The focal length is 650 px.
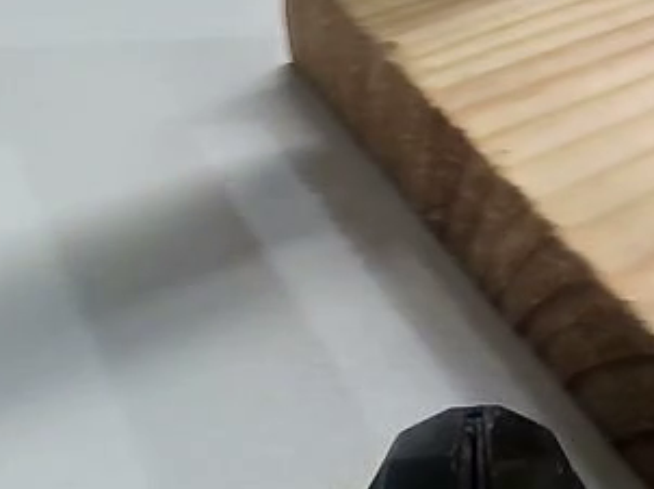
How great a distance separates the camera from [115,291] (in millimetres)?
126

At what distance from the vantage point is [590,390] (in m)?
0.098

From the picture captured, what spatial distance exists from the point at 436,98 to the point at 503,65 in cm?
1.5

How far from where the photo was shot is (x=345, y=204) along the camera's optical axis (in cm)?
14.0

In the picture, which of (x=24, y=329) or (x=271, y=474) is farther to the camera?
(x=24, y=329)

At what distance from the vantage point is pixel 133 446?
0.103 m

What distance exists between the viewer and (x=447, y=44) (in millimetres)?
133

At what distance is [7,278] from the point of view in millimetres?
130

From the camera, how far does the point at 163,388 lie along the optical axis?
11.1 centimetres

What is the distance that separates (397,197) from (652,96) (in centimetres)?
5.2

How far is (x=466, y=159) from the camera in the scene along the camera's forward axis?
11.3 centimetres

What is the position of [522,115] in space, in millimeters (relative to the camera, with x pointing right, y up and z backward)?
(34, 22, -115)

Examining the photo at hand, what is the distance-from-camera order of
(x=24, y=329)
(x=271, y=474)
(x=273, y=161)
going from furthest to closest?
(x=273, y=161) > (x=24, y=329) > (x=271, y=474)

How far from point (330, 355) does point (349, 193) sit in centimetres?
4.1

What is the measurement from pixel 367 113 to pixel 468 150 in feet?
0.139

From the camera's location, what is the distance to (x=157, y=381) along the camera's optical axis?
0.366ft

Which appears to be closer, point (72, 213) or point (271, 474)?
point (271, 474)

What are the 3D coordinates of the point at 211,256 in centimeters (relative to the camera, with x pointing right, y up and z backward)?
(-2.1, -0.3, -13.1)

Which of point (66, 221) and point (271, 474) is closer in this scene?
point (271, 474)

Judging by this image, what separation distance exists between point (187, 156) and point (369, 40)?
4.5 centimetres

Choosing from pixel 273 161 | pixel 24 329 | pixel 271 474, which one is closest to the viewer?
pixel 271 474

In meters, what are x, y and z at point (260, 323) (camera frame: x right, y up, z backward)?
(-0.011, -0.014, -0.119)

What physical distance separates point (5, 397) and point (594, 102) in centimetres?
10.9
